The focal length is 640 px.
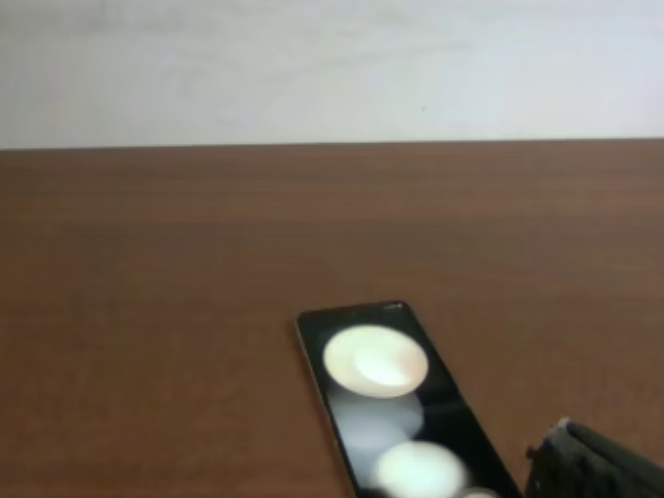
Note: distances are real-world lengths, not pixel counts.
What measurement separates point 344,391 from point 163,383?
0.322 feet

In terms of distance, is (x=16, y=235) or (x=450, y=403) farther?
(x=16, y=235)

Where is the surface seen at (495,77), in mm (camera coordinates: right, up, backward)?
(148, 158, -599)

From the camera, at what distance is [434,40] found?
57.5 centimetres

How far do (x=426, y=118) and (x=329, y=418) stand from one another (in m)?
0.372

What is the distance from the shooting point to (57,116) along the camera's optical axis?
578 millimetres

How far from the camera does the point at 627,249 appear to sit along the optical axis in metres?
0.473

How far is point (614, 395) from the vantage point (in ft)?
1.147

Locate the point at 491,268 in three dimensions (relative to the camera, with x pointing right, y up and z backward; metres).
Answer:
(0.106, -0.013, -0.447)

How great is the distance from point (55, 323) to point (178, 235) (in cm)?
12.1

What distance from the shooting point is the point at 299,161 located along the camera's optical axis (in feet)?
1.920

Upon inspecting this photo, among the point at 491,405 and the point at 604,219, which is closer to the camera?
the point at 491,405

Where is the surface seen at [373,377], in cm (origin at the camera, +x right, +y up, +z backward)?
(2.1, -6.7, -34.1)

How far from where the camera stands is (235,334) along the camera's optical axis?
1.232 ft

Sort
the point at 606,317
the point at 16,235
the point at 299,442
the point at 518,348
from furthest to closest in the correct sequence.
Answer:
the point at 16,235 → the point at 606,317 → the point at 518,348 → the point at 299,442

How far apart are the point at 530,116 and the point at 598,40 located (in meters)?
0.085

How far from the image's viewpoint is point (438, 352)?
36.1 cm

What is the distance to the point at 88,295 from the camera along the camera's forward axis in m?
0.401

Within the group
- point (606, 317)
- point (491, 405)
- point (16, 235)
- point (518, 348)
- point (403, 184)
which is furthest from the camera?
point (403, 184)

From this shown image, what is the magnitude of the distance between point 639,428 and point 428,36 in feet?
1.226

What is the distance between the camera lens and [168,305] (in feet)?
1.302

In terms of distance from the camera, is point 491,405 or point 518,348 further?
point 518,348

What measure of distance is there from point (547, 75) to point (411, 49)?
0.426 ft
